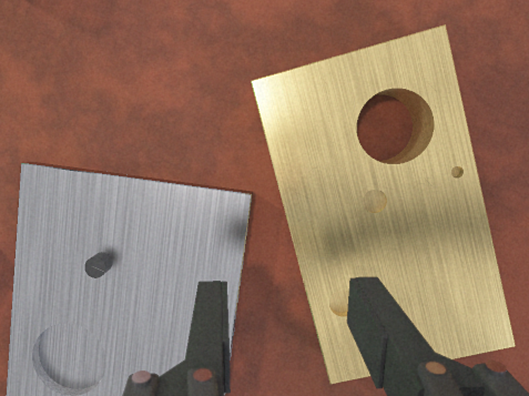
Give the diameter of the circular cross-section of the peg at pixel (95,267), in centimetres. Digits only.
1.1
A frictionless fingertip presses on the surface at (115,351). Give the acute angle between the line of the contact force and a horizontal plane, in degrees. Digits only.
90
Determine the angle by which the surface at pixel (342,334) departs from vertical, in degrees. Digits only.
90
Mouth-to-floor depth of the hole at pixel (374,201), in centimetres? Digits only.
0.3
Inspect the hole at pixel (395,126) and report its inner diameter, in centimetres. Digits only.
3.3
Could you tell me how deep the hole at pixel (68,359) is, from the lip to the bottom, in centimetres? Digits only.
0.7
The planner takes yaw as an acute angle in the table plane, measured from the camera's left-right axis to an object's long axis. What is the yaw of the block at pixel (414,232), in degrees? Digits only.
75
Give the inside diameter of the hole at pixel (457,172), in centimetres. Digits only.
0.5
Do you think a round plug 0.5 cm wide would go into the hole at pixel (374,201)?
yes
